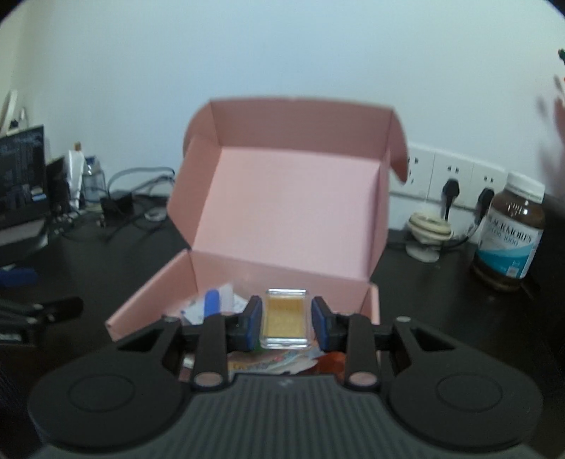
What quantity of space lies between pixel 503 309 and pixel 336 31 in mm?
525

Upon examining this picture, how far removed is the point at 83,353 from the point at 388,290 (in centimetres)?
34.4

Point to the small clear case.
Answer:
(286, 317)

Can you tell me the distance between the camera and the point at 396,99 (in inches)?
15.18

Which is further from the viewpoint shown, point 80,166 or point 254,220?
point 80,166

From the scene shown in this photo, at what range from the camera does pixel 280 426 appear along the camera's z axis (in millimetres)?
41

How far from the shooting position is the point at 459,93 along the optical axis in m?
0.343

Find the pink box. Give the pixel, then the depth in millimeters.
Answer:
(282, 211), 234 millimeters

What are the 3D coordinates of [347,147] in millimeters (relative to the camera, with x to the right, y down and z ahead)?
(59, -86, 225)

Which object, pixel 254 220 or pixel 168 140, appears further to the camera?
pixel 168 140

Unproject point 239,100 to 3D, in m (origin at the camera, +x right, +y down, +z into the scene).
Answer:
(-0.041, -0.131, 0.217)

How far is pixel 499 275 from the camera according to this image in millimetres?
274

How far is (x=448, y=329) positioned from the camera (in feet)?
0.762

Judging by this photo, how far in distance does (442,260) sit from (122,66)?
2.743 ft

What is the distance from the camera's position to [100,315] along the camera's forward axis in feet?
0.738

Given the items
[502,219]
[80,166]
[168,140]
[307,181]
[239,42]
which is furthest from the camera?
[80,166]

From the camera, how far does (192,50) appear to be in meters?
0.424

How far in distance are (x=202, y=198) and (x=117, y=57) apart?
60.8 cm

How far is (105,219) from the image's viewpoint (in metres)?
0.450
